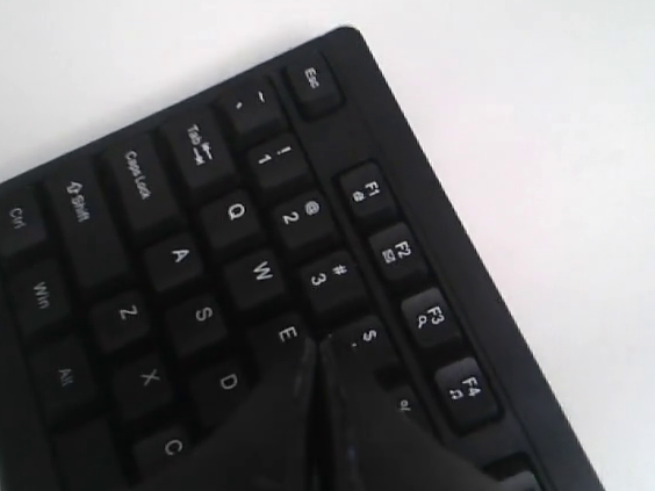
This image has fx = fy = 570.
**What move in the gripper's own frame would carry the fingertips to the keyboard @ [143, 272]?**
left by 4.8cm, then up by 1.0cm, then forward by 5.1cm

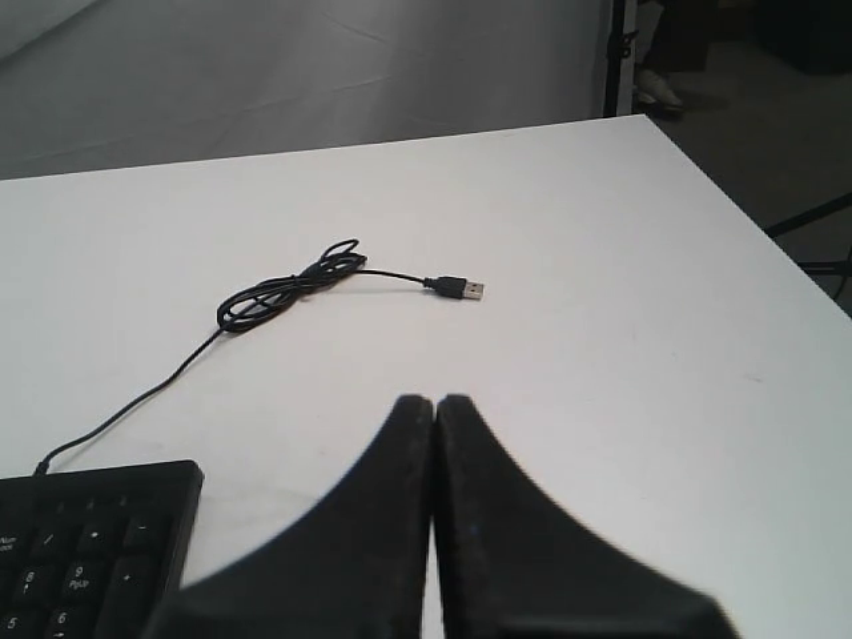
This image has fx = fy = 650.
**What move in the gripper's own frame would carry the fingertips to the keyboard @ [93, 539]?**
left by 13.2cm, then down by 11.0cm, then forward by 11.4cm

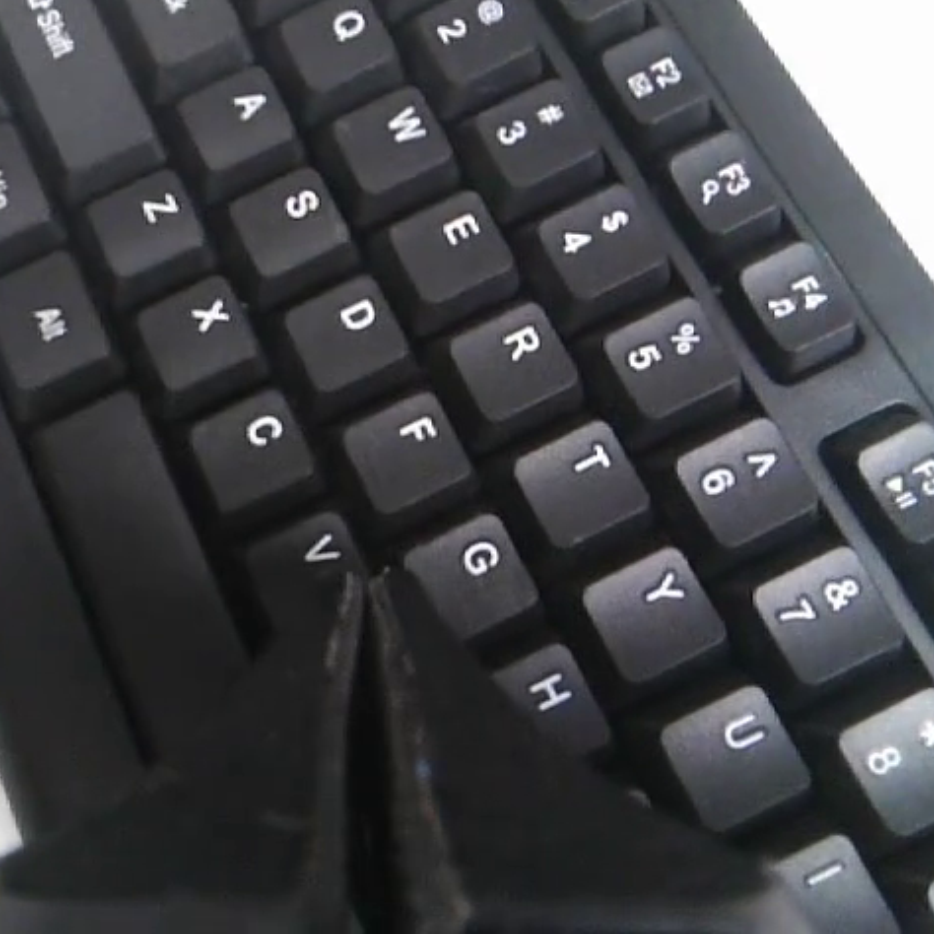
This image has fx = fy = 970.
**What move in the gripper's own frame would carry the fingertips to the keyboard @ [503, 294]?**
right by 2.1cm, then up by 4.2cm, then forward by 3.8cm

